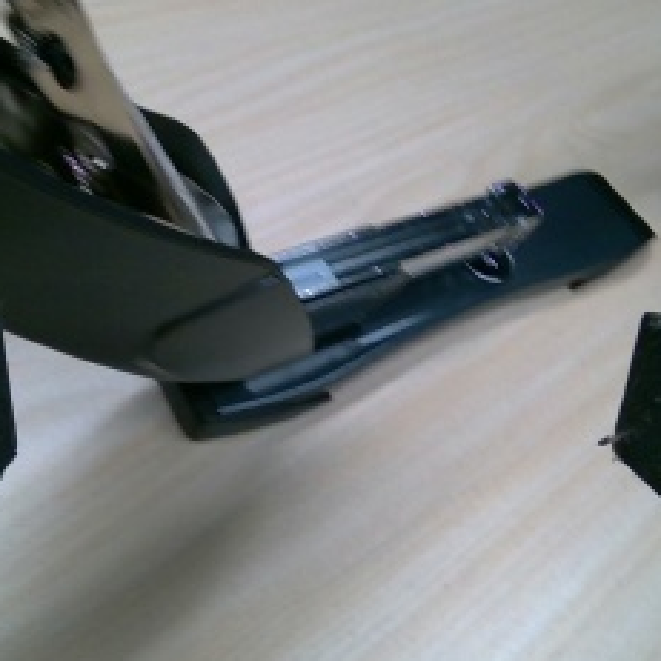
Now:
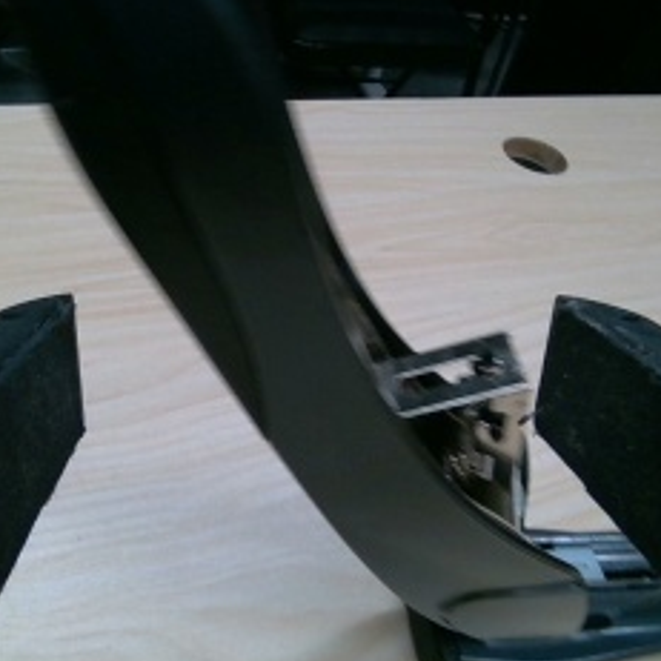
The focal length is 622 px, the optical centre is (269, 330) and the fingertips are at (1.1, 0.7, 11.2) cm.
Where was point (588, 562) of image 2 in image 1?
[320, 271]
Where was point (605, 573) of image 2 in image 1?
[337, 277]
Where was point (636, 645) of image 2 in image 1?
[389, 344]
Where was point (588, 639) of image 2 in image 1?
[347, 351]
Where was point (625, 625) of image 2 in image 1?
[376, 328]
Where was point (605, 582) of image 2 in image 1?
[336, 284]
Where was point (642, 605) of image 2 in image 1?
[380, 300]
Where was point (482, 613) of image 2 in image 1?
[190, 344]
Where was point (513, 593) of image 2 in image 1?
[214, 309]
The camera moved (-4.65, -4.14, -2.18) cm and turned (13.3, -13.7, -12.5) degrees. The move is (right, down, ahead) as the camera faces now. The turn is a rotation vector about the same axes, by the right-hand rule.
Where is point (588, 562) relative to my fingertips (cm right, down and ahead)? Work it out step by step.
In image 1: (320, 271)
Lens distortion: small
With the camera's turn undone = (320, 271) rotated by (-13.3, 13.7, 12.5) degrees = (472, 447)
Disparity in x = 472 - 588 = -116 px
Pixels from centre = 472 - 269 = 203 px
Depth = (focal length × move right - pixels from centre × move ahead) / disparity = (622 × (-4.65) - 203 × (-2.18)) / (-116) = (-2892.3 - (-442.54)) / (-116) = -2449.76 / (-116) = 21.1 cm
Right of the camera = (x - centre x) × depth / focal length = (588 - 269) × 21.1 / 622 = 10.8 cm
Down from the camera = (y - centre y) × depth / focal length = (562 - 330) × 21.1 / 622 = 7.9 cm
Offset = (right, down, depth) - fingertips = (10.8, 7.9, 21.1) - (1.1, 0.7, 11.2) = (9.7, 7.2, 9.9) cm
Between the fingers? no
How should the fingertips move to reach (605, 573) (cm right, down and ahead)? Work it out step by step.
In image 1: (337, 277)
Lens distortion: small
With the camera's turn undone = (337, 277) rotated by (-13.3, 13.7, 12.5) degrees = (490, 457)
Disparity in y = 457 - 573 = -116 px
Pixels from centre = 457 - 330 = 127 px
Depth = (focal length × move down - pixels from centre × move ahead) / disparity = (622 × (-4.14) - 127 × (-2.18)) / (-116) = (-2575.08 - (-276.86)) / (-116) = -2298.22 / (-116) = 19.8 cm
Right of the camera = (x - centre x) × depth / focal length = (605 - 269) × 19.8 / 622 = 10.7 cm
Down from the camera = (y - centre y) × depth / focal length = (573 - 330) × 19.8 / 622 = 7.7 cm
Offset = (right, down, depth) - fingertips = (10.7, 7.7, 19.8) - (1.1, 0.7, 11.2) = (9.6, 7.0, 8.6) cm
Between the fingers? no
